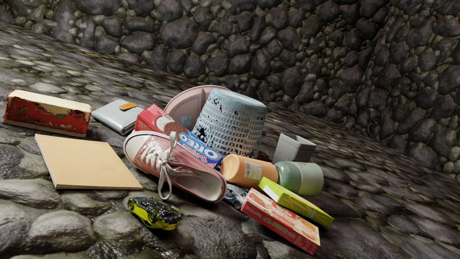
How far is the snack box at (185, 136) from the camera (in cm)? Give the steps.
Edge pixels: (136, 116), (222, 157)
Actual size: about 21.3 cm
Size in the image = sqrt((222 - 136)^2 + (157 - 116)^2) = 95 px
Focal length: about 330 px
Distance = focal length * actual size / size in the image = 330 * 21.3 / 95 = 74.0 cm
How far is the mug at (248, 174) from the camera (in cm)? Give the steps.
Edge pixels: (220, 167), (278, 179)
Actual size: about 13.3 cm
Size in the image = sqrt((278 - 220)^2 + (179 - 167)^2) = 59 px
Distance = focal length * actual size / size in the image = 330 * 13.3 / 59 = 74.4 cm
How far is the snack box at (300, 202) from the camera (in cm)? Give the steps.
Edge pixels: (259, 182), (332, 222)
Actual size: about 17.8 cm
Size in the image = sqrt((332 - 259)^2 + (222 - 182)^2) = 83 px
Distance = focal length * actual size / size in the image = 330 * 17.8 / 83 = 70.8 cm
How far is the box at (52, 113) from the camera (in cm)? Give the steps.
Edge pixels: (5, 105), (88, 123)
Actual size: about 19.2 cm
Size in the image = sqrt((88 - 5)^2 + (123 - 105)^2) = 85 px
Distance = focal length * actual size / size in the image = 330 * 19.2 / 85 = 74.5 cm
